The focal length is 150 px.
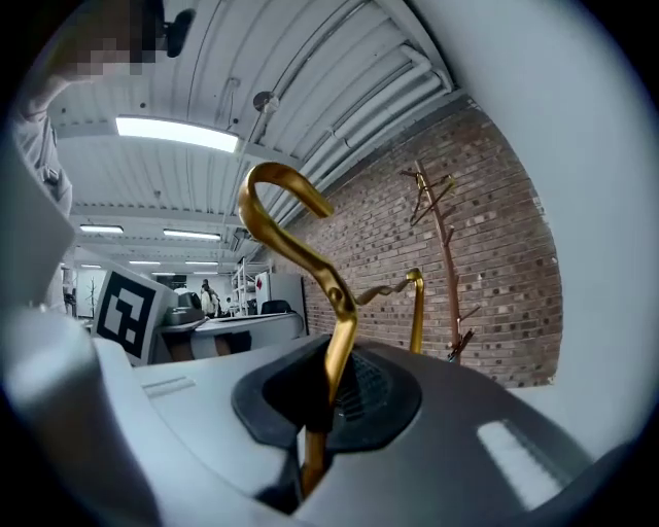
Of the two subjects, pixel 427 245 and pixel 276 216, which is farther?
pixel 276 216

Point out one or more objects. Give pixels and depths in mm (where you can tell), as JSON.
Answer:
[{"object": "hook", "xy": [308, 257]}, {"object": "coat rack", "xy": [445, 257], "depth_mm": 500}]

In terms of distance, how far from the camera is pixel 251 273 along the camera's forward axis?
3.301 metres

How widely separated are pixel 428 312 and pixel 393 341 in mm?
402

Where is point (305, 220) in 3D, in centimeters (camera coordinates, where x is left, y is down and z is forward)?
(39.5, -60.6, 231.0)

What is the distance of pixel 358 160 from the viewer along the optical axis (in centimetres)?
150.0

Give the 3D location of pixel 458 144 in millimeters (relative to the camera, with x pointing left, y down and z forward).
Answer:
(-907, -828, 768)

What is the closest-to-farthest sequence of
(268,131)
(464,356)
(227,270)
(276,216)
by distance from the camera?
1. (464,356)
2. (268,131)
3. (276,216)
4. (227,270)

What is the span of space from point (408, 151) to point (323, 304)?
6.012 feet

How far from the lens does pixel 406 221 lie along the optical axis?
1133 mm

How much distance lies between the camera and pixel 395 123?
39.30 inches

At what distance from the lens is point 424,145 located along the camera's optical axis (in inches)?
38.10

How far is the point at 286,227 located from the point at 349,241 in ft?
5.445

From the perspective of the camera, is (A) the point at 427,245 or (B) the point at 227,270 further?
(B) the point at 227,270

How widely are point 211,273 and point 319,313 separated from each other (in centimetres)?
389.2

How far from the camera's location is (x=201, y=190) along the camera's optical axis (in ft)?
6.365

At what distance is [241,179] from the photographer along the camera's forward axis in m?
1.952

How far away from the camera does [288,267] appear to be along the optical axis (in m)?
2.697
